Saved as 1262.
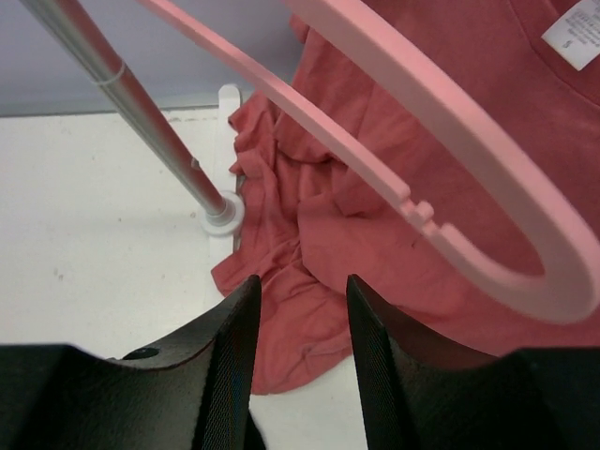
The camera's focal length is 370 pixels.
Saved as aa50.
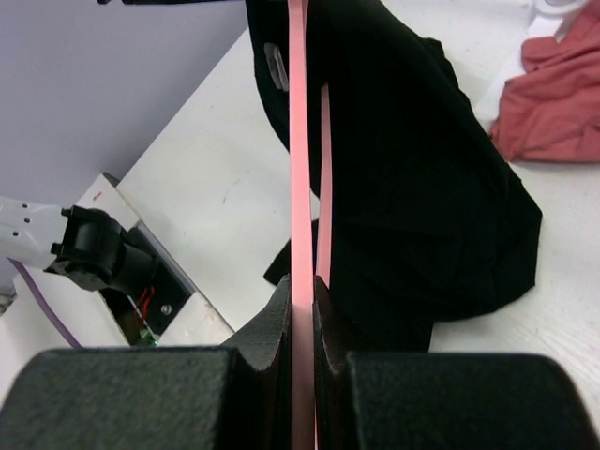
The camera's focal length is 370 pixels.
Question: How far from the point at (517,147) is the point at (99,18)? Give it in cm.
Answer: Going straight from the point at (99,18) to the point at (517,147) covers 65.1 centimetres.

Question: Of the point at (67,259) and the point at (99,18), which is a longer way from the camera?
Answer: Ranking the point at (67,259) and the point at (99,18) by depth, the farther comes out as the point at (99,18).

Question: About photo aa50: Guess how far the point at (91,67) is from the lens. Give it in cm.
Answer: The range from the camera to the point at (91,67) is 61.9 centimetres.

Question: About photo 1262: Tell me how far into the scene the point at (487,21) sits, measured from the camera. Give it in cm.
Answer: The point at (487,21) lies at roughly 21.9 centimetres from the camera.

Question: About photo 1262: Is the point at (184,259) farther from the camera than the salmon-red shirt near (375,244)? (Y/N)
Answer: Y

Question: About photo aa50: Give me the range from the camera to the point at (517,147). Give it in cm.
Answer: The point at (517,147) has a depth from the camera of 37.6 centimetres.

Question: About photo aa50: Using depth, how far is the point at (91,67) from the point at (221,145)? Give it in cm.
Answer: The direct distance between the point at (91,67) and the point at (221,145) works out to 26.5 centimetres.

